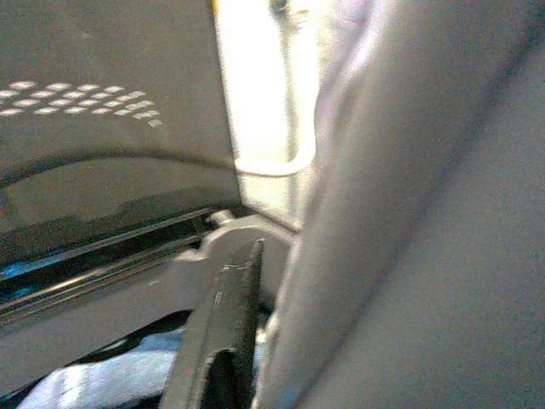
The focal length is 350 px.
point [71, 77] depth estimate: 0.291m
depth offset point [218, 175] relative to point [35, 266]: 0.086m
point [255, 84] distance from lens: 0.666m
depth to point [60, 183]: 0.309m
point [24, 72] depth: 0.271m
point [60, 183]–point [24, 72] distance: 0.093m
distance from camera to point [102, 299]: 0.333m
